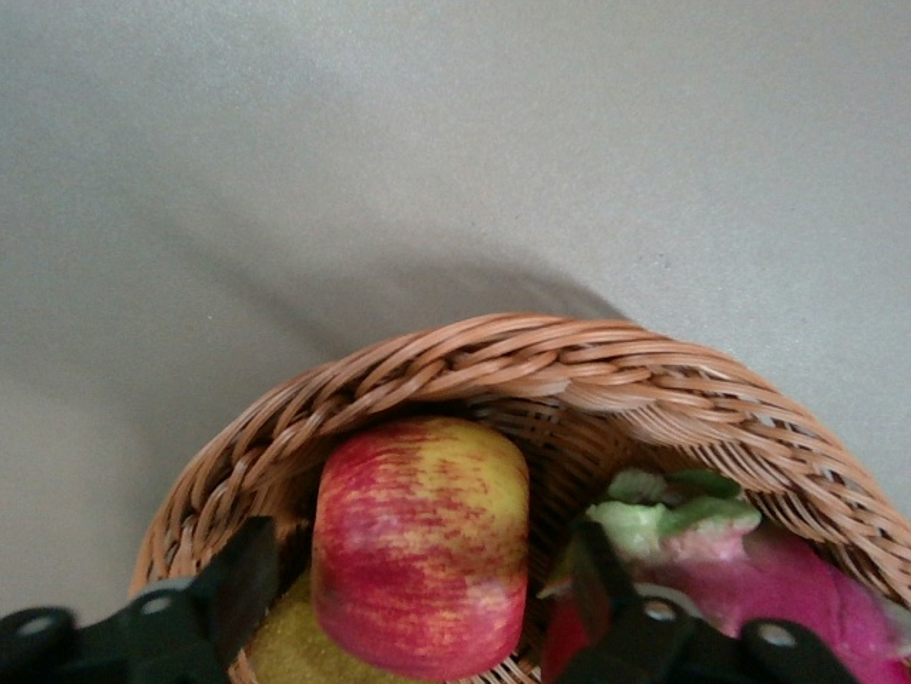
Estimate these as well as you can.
Tell me the sideways offset of the wicker basket @ <513, 358> relative to the end effector. Answer in mm. -> Right: 24 mm.
What's the lateral misalignment of the dragon fruit @ <796, 599> relative to the jaws in mm? -> Right: 95 mm.
How far vertically does the wicker basket @ <513, 358> sit from the gripper's forward line, in the gripper's own frame in mm? -> Up: 62 mm.
what is distance of the dragon fruit @ <796, 599> to the camera
Answer in mm. -> About 137 mm.
